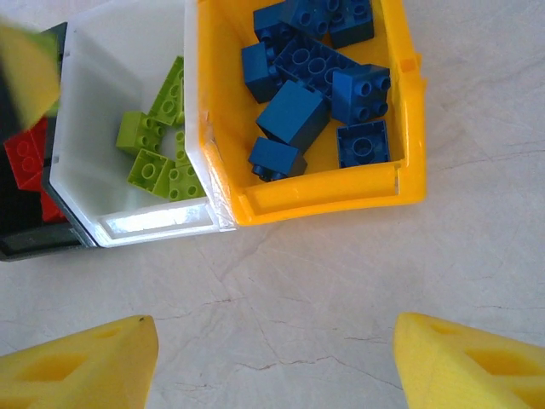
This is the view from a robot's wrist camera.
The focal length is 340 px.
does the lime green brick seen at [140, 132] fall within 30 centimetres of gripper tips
yes
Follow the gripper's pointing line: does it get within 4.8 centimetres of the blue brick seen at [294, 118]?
yes
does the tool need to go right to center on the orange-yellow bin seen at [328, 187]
yes
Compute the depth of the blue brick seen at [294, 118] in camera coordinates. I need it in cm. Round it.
around 23 centimetres
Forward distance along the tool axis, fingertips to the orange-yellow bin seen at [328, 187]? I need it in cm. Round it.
around 12 centimetres
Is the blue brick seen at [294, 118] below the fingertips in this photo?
no
